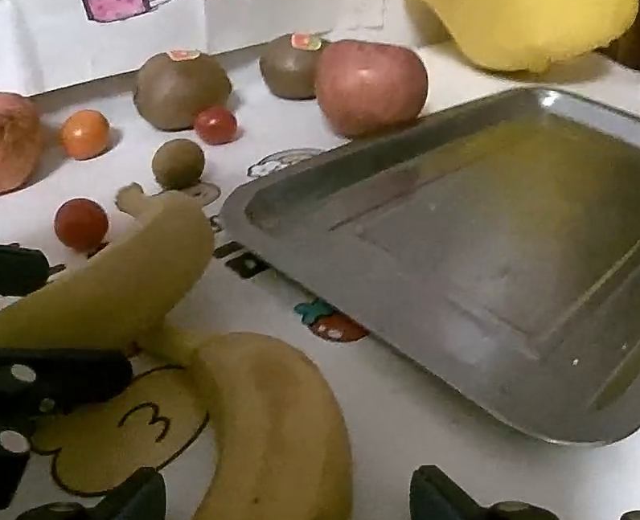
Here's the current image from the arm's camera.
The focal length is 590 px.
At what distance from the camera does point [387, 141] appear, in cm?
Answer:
33.3 cm
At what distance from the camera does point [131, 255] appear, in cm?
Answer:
18.6 cm
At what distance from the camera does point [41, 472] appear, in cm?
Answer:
16.9 cm
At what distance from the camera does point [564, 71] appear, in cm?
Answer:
50.8 cm
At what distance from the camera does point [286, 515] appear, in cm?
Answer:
11.5 cm
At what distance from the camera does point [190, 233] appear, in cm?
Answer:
19.1 cm
